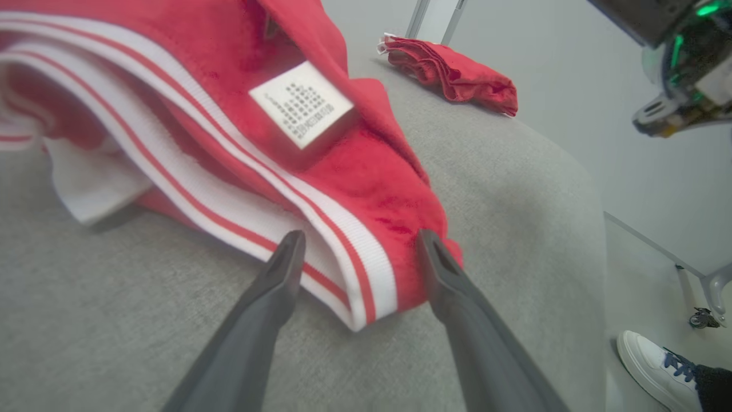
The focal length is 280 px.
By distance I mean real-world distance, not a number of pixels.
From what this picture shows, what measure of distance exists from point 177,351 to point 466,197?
0.612 ft

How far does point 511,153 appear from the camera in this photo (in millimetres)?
300

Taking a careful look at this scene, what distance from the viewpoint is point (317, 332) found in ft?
0.351

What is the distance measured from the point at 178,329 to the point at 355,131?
3.72 inches

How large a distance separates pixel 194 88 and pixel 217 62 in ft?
0.052

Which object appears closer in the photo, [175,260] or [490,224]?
[175,260]

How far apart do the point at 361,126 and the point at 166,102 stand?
0.222 ft

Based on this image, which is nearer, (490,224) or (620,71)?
(490,224)

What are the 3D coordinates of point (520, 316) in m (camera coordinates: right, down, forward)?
(0.086, 0.065, 0.155)

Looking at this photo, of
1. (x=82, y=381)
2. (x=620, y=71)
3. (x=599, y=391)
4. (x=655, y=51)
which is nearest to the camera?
(x=82, y=381)

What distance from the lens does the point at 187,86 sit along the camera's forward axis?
0.092m

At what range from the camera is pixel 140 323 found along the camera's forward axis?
88 millimetres

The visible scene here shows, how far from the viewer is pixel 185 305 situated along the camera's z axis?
0.315 ft

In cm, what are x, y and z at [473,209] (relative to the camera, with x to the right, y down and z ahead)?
(7.7, 0.7, 20.1)

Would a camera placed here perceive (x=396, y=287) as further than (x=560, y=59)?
No

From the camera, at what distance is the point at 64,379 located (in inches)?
2.84

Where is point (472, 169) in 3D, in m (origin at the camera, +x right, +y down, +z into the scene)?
(0.091, -0.025, 0.240)

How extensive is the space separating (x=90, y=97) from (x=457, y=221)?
181 millimetres

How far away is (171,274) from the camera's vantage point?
101 millimetres

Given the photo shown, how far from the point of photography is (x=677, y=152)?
30.97 inches

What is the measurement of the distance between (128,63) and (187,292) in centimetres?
7.5

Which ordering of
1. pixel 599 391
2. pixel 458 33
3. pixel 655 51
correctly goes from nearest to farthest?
pixel 655 51, pixel 599 391, pixel 458 33

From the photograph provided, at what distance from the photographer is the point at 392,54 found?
0.384 m
